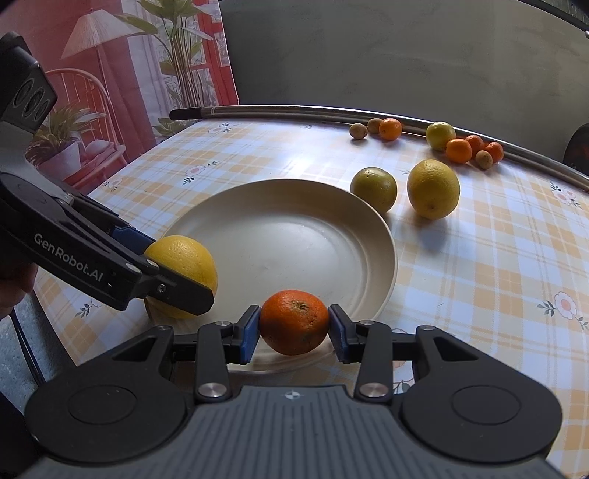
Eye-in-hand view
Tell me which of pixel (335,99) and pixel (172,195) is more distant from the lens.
pixel (335,99)
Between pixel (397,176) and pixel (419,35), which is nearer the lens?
pixel (397,176)
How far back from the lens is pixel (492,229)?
approximately 21.9 cm
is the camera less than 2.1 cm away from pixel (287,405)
no
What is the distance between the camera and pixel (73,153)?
approximately 57.8 cm
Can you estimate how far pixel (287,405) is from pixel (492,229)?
approximately 26.4 cm
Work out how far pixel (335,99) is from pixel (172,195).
approximately 131.9 cm
